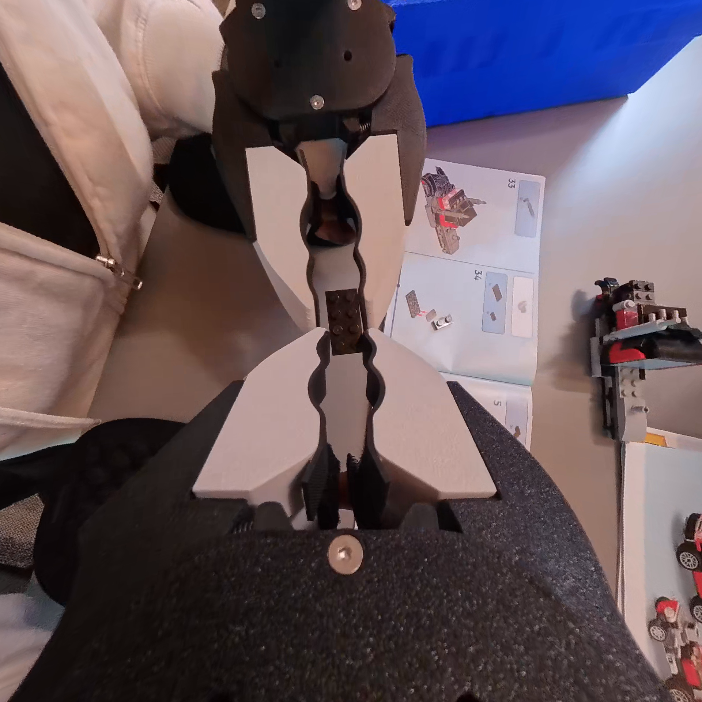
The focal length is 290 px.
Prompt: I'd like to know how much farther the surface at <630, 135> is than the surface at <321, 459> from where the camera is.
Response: 21.1cm

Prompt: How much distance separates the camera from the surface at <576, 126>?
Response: 28.5cm

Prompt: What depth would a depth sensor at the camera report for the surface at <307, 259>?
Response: 13.9cm

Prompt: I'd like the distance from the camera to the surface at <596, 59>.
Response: 24.1cm

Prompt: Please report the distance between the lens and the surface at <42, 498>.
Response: 23.5cm

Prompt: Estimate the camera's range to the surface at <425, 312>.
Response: 24.9cm

